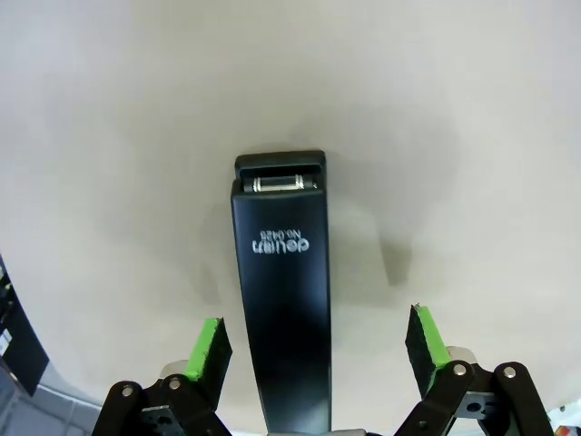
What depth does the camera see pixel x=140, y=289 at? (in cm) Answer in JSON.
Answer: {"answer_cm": 16.0}
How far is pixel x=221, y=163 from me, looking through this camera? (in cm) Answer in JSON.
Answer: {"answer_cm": 12.5}
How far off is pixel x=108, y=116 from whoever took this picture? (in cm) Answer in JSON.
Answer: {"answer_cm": 11.4}
